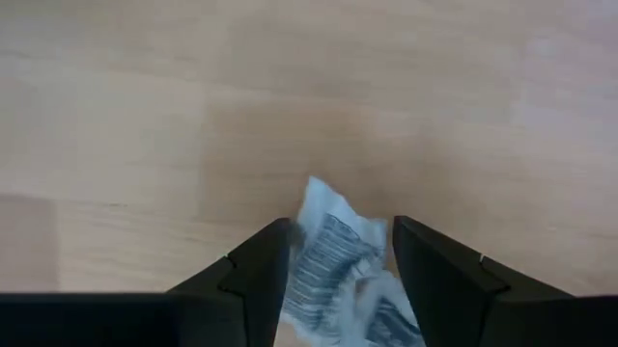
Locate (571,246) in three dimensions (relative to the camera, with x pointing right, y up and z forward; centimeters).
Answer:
(9.2, -2.5, 10.9)

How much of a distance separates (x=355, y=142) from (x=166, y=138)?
64 millimetres

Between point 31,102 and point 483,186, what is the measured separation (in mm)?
155

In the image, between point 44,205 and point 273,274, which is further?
point 44,205

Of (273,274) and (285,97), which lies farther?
(285,97)

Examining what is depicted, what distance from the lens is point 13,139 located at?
10.6cm

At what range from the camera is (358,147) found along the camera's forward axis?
0.343 feet

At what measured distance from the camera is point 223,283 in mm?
61

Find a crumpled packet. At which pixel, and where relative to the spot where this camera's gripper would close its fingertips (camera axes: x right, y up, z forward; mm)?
(332,253), offset (-3, -8, -3)

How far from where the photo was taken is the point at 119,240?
0.11 metres

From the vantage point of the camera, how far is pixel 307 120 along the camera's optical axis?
0.10 meters

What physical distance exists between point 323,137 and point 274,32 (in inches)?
1.44

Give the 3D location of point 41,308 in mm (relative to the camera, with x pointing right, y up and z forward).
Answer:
(-31, -15, 35)

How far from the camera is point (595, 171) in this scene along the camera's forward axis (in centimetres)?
10.4

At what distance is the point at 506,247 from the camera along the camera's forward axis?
11.0 cm

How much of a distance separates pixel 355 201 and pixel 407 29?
0.188ft

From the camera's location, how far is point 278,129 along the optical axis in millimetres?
104
